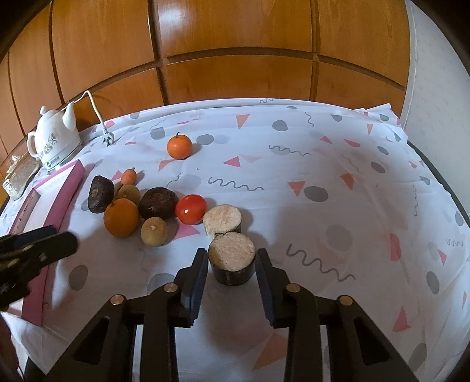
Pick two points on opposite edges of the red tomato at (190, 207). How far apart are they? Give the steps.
Real size ~ 3.0 cm
Edge pixels: (183, 223), (197, 195)
Apparent size = sqrt((197 - 183)**2 + (223 - 195)**2) = 31 px
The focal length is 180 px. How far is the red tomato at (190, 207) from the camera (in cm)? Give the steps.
Distance from the camera = focal length * real size / apparent size = 180 * 3.0 / 31 = 17.4 cm
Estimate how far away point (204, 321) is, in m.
0.111
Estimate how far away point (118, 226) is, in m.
0.151
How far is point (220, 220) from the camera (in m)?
0.151
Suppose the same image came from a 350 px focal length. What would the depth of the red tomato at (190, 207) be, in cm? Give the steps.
Distance from the camera = focal length * real size / apparent size = 350 * 3.0 / 31 = 33.9 cm
